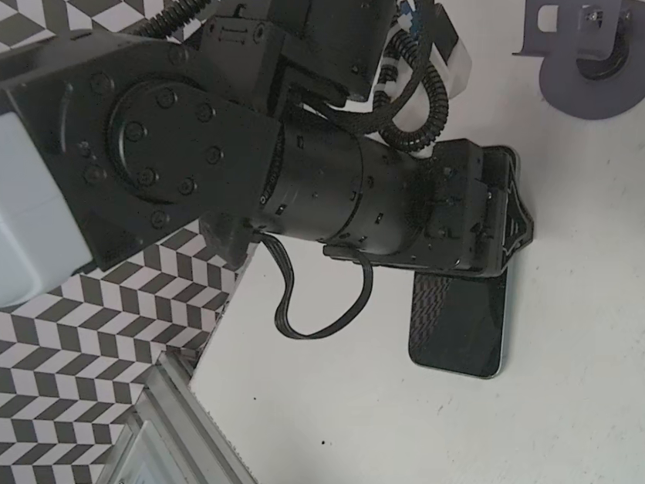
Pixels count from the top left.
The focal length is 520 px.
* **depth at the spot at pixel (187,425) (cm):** 52.2
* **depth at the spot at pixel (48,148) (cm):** 15.0
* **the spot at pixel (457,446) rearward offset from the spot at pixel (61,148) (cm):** 18.8
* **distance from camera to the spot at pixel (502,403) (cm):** 32.7
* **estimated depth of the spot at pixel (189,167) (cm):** 17.6
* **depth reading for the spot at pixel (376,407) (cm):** 39.1
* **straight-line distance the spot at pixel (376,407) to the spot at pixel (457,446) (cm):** 7.1
